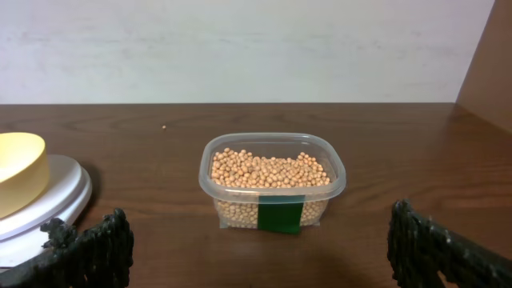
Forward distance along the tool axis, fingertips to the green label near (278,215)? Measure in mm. 148mm
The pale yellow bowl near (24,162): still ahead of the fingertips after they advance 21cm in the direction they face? no
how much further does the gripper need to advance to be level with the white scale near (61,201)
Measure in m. 0.161m
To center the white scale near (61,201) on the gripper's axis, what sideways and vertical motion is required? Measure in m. 0.216m left, 0.108m down
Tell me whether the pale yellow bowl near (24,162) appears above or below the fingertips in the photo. above
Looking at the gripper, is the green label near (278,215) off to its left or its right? right
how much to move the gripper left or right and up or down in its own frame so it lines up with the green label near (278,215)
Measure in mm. 25mm right, 114mm down
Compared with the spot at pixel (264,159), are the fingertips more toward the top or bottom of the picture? bottom
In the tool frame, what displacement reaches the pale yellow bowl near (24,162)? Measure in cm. 24.4cm left, 6.1cm down, 16.5cm forward
